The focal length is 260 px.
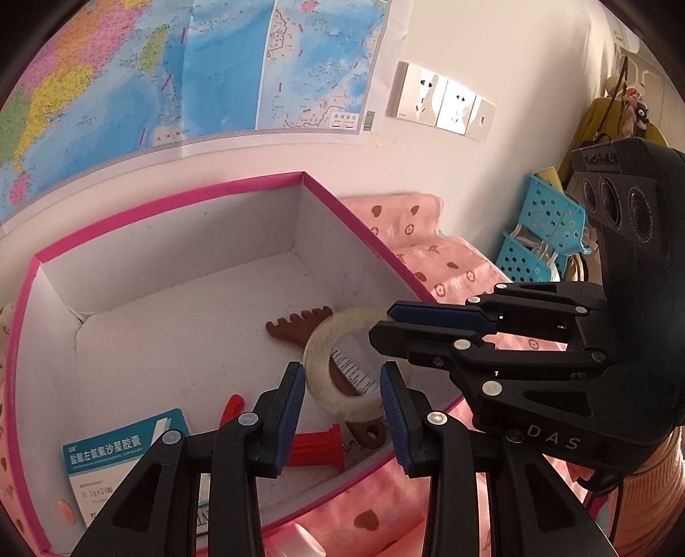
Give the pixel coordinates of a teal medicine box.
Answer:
(124, 446)

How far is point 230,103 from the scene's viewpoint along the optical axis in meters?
0.179

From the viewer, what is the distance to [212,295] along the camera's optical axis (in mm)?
249

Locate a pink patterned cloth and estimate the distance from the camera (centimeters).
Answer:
(450, 262), 38.5 centimeters

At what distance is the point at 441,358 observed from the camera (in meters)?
0.101

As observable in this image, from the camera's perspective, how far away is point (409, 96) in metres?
0.261

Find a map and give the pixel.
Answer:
(171,64)

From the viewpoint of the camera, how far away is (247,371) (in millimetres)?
207

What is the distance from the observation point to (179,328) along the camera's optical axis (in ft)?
0.711

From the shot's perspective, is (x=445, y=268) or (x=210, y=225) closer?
(x=210, y=225)

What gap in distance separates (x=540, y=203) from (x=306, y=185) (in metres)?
0.727

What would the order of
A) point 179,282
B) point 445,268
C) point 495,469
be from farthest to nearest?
point 445,268 > point 179,282 > point 495,469

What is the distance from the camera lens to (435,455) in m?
0.066

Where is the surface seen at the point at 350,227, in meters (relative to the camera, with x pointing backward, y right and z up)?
(-0.207, 0.005, 0.059)

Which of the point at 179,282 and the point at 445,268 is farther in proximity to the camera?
the point at 445,268

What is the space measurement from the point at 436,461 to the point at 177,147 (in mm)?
292

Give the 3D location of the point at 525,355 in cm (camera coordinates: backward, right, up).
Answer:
(-8.1, 6.9, -2.0)

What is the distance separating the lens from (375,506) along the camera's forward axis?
0.155m

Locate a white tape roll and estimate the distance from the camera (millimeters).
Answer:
(319, 343), 133 millimeters

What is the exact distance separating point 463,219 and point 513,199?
25.7 cm

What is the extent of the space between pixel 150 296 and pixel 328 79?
300mm

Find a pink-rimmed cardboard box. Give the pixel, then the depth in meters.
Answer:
(180, 214), 0.194 meters
